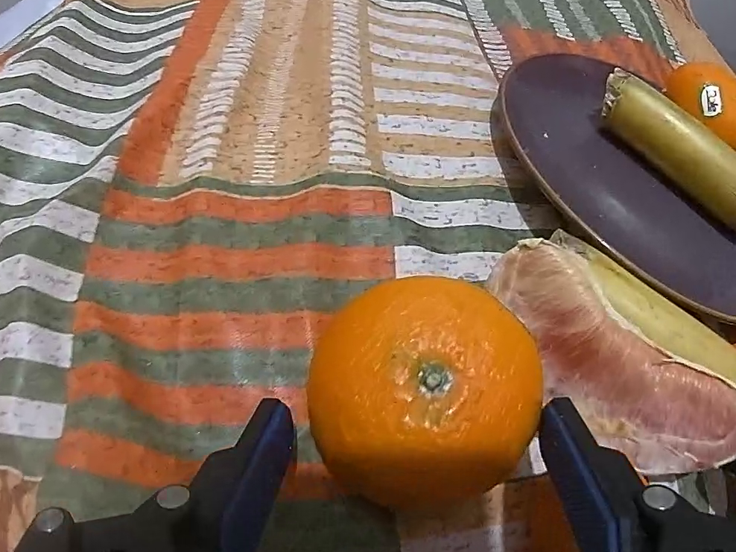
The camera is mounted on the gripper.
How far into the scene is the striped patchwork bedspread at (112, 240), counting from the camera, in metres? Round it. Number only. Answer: 0.14
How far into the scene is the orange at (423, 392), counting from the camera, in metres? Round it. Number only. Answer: 0.10
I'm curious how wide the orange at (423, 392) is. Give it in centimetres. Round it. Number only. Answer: 6
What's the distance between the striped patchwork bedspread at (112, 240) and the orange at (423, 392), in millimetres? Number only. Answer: 127
